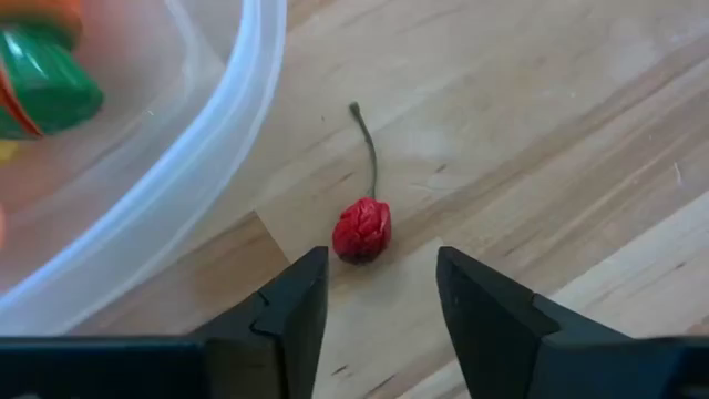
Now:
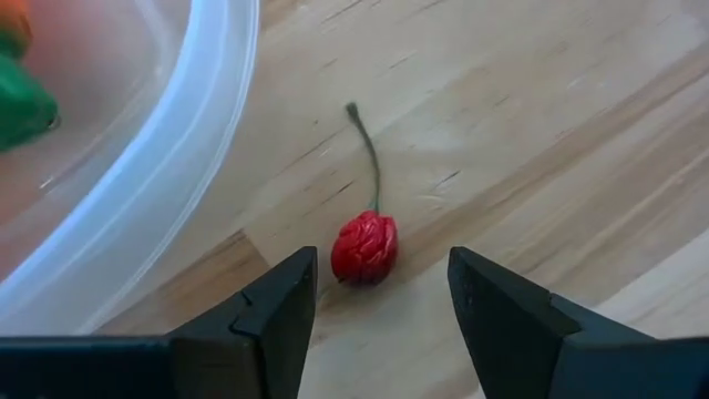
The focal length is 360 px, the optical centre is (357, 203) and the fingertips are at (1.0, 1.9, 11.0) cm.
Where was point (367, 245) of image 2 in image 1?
[364, 225]
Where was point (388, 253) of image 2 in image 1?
[382, 233]
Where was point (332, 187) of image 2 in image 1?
[336, 176]
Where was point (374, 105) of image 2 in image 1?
[376, 105]
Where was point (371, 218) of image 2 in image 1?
[369, 203]
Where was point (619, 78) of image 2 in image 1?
[589, 89]
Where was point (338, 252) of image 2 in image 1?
[339, 232]
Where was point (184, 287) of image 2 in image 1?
[202, 260]
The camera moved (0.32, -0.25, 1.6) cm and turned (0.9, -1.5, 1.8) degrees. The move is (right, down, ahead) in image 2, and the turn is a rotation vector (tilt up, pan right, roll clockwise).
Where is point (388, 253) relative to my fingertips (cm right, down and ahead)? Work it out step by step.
In image 1: (382, 233)
Lens distortion: small
With the camera's turn undone = (382, 233) rotated by (-0.9, 1.5, -1.8) degrees = (393, 238)
Shift in y = 238 - 253 = -15 px
Pixels from centre = 238 - 203 = 35 px
Depth = (focal length * move down - pixels from centre * move ahead) / shift = (360 * (-0.25) - 35 * 1.6) / (-15) = (-90 - 56) / (-15) = -146 / (-15) = 9.7 cm
Right of the camera = (x - centre x) * depth / focal length = (388 - 357) * 9.7 / 360 = 0.8 cm
Down from the camera = (y - centre y) * depth / focal length = (253 - 203) * 9.7 / 360 = 1.3 cm
From the fingertips = (right, down, depth) - fingertips = (0.8, 1.3, 9.7) - (1.0, 1.9, 11.0) = (-0.2, -0.6, -1.3) cm
Between the fingers? yes
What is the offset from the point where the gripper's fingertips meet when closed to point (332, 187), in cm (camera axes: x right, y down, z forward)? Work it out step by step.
In image 1: (336, 176)
Lens distortion: small, but the parallax is too slight for a reliable depth
Depth by eye: about 11.3 cm
Right of the camera = (x - centre x) * depth / focal length = (332 - 357) * 11.3 / 360 = -0.8 cm
Down from the camera = (y - centre y) * depth / focal length = (187 - 203) * 11.3 / 360 = -0.5 cm
From the fingertips = (right, down, depth) - fingertips = (-0.8, -0.5, 11.3) - (1.0, 1.9, 11.0) = (-1.8, -2.4, 0.3) cm
Between the fingers? no
